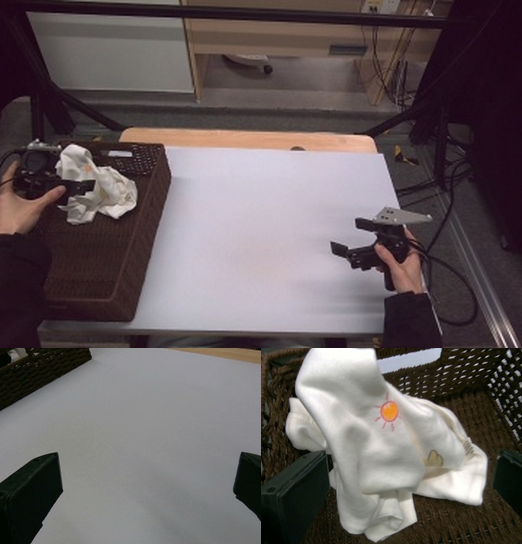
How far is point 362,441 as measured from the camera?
0.14 metres

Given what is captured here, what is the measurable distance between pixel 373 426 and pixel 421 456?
52mm

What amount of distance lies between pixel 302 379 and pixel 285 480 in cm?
8.1

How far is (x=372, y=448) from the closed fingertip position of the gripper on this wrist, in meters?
0.04

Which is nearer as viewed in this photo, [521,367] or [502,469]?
[502,469]

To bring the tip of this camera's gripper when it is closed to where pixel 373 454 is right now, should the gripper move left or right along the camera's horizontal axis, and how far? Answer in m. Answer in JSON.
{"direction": "left", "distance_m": 0.025}

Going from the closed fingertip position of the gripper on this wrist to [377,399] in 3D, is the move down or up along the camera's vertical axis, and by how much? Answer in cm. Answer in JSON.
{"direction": "up", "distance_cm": 4.2}

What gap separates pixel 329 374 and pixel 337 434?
40mm

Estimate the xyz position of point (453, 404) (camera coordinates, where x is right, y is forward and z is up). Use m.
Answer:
(0.090, 0.254, 0.059)

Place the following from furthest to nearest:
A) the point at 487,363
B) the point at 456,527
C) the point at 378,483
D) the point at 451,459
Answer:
the point at 487,363 > the point at 456,527 > the point at 451,459 > the point at 378,483

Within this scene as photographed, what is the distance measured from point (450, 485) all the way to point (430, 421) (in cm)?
8.5

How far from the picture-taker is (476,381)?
24.8cm

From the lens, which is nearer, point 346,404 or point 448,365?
point 346,404

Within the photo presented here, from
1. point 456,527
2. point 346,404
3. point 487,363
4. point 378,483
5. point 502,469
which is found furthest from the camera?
point 487,363

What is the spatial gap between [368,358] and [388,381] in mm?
98

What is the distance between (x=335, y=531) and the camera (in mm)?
205

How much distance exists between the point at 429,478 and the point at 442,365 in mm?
135

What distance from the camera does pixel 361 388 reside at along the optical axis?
0.410 ft

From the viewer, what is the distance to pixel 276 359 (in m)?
0.16

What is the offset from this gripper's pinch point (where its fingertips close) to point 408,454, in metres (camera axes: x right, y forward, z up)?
(0.004, 0.037, 0.000)

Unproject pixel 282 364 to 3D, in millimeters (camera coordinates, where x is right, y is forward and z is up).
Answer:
(-100, 162, 75)

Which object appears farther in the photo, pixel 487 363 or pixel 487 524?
pixel 487 363

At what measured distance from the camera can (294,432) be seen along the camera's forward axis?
0.511 feet

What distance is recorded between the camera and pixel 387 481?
0.15 metres

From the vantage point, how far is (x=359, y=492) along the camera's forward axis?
140 millimetres

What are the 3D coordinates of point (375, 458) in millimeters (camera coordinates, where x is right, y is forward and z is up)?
(-13, 148, -11)

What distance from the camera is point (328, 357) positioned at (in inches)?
4.56
